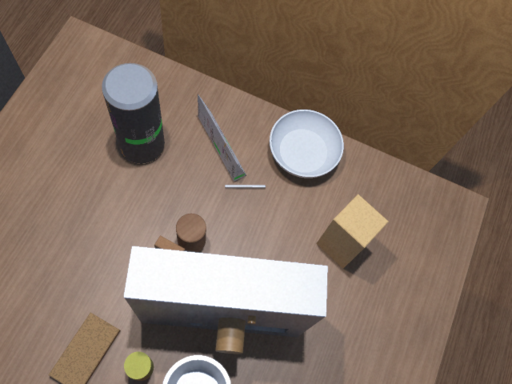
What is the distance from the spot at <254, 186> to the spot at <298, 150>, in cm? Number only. 7.1
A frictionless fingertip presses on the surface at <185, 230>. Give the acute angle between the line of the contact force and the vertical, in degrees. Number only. 0
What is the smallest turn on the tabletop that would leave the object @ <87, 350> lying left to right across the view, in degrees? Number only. 61
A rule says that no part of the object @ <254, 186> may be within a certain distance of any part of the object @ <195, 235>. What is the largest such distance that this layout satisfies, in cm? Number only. 5.8
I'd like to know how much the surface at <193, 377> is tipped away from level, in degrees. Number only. 0
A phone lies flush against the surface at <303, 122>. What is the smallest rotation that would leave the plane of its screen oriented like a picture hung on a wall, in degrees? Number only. 38
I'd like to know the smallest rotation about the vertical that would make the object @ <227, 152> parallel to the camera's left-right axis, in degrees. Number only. 62
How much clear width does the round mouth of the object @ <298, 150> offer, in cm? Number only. 8.4
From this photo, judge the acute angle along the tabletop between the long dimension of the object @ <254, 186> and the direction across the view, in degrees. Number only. 2
